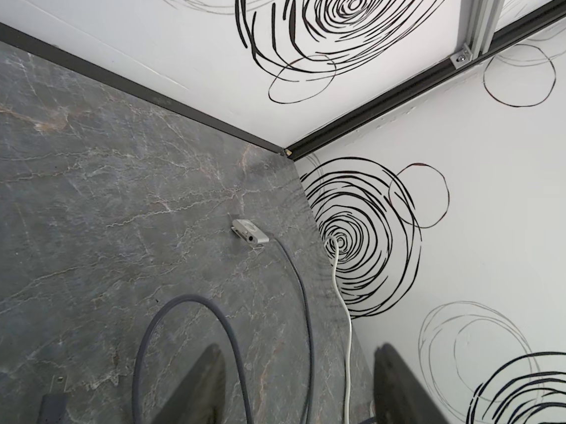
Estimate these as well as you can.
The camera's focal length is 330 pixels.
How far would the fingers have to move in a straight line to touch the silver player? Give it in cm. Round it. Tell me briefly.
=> The gap from the gripper tips to the silver player is around 30 cm.
